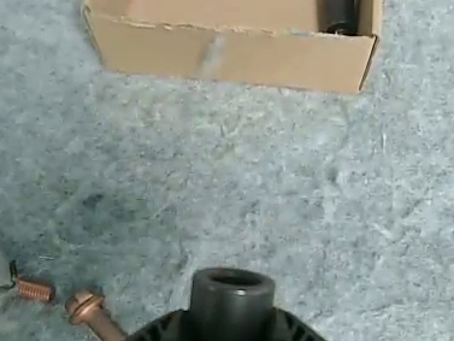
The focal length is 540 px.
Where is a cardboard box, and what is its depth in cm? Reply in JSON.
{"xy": [227, 12], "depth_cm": 33.1}
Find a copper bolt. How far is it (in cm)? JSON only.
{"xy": [86, 309], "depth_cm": 26.1}
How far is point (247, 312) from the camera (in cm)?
12.0
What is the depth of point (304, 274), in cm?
27.8
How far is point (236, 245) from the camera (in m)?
0.283
